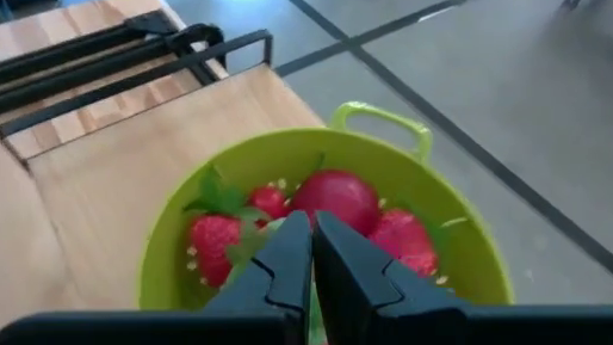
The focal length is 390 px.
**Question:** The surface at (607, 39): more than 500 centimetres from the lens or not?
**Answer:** no

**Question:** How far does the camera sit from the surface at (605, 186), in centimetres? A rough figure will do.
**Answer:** Maybe 164 centimetres.

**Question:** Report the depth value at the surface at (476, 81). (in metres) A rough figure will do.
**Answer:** I'd say 1.93 metres.

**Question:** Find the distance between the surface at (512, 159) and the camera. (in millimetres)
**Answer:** Depth: 1668 millimetres.

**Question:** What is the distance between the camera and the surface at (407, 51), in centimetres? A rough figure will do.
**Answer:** Maybe 201 centimetres.

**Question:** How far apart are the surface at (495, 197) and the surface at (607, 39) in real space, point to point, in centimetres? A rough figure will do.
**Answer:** ~145 centimetres

